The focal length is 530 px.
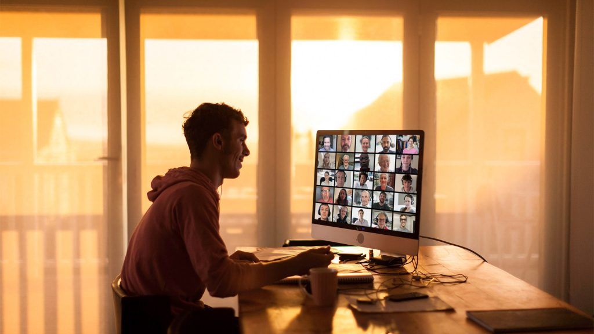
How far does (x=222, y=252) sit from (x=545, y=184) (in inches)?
116

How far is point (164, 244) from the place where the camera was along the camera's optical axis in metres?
1.59

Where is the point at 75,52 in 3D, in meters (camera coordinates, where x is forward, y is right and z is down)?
(3.44, -1.45, -0.75)

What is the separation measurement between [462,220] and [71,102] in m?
2.76

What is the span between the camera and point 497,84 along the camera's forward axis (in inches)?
146

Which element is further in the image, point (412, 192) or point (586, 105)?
point (586, 105)

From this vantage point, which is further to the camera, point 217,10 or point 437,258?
point 217,10

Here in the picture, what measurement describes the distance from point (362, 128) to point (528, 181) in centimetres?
125

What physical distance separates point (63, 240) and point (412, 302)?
8.77 feet

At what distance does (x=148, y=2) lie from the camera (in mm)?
3541

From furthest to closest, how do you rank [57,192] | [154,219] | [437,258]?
[57,192], [437,258], [154,219]

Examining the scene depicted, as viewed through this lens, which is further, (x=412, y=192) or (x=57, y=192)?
(x=57, y=192)

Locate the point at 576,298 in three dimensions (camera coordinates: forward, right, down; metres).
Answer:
(3.54, 1.88, 0.89)

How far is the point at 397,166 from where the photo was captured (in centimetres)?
193

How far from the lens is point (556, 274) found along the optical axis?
3.70 meters

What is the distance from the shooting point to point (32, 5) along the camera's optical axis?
11.2 ft

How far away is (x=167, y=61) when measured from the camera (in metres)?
3.56

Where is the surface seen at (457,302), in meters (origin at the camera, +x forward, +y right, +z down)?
(1.53, 0.47, 0.40)

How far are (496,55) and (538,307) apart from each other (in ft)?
8.61

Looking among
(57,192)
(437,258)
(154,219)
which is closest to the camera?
(154,219)

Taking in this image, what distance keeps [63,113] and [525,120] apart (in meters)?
3.15

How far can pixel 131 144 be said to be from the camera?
354 centimetres

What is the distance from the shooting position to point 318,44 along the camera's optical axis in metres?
3.61
